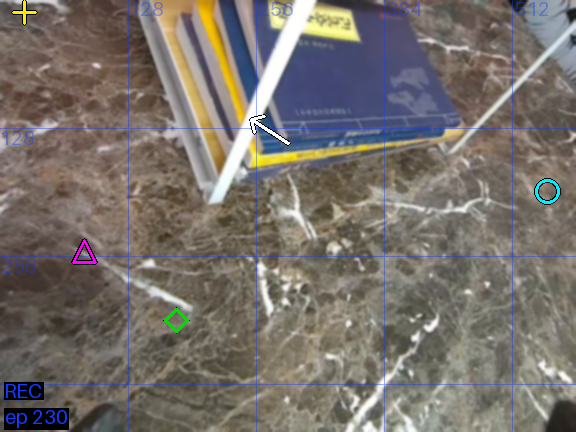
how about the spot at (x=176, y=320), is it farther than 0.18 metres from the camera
yes
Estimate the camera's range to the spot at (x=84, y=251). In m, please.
0.298 metres
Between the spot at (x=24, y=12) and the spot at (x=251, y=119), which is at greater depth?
the spot at (x=24, y=12)
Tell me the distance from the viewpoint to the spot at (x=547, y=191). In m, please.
0.513 metres
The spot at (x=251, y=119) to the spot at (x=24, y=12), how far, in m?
0.246 metres
